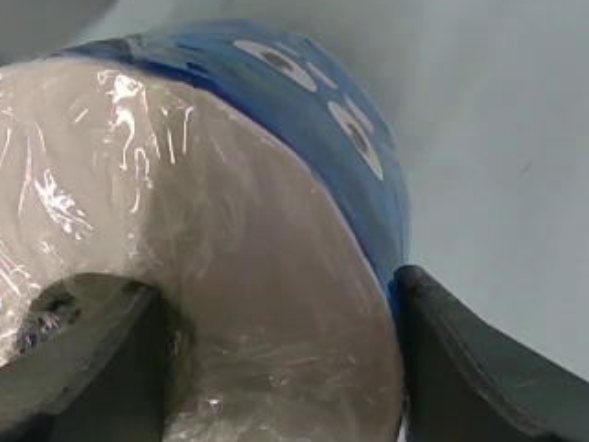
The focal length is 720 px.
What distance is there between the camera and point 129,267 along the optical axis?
0.13 m

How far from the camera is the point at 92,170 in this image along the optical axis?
123mm

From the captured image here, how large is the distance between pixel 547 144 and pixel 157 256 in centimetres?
17.5

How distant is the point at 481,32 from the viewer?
255 mm

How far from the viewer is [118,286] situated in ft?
0.42

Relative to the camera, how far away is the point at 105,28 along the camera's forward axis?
0.28 meters

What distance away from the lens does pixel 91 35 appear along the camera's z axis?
0.28 m

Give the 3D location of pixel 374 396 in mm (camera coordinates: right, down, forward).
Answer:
(14, 30, 124)

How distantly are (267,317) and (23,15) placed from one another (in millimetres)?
160

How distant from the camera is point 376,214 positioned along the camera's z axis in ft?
0.44

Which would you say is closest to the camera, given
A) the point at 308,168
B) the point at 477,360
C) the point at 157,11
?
the point at 477,360

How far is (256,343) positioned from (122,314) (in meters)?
0.02

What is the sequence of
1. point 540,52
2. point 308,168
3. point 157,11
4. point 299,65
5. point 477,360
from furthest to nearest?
point 157,11, point 540,52, point 299,65, point 308,168, point 477,360

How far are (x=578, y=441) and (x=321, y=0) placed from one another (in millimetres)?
226

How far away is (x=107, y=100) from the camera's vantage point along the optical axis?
0.12m

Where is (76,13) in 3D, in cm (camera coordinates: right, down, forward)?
(-8.0, -7.6, 26.1)

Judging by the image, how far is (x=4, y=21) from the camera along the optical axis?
226 mm

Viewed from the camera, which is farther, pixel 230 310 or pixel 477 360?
pixel 230 310

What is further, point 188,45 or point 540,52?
point 540,52

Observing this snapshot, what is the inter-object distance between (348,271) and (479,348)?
0.03 metres

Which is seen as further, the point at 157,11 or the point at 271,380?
the point at 157,11

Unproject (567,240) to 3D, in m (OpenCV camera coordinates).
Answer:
(0.097, 0.007, 0.257)

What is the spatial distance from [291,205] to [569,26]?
0.18 meters
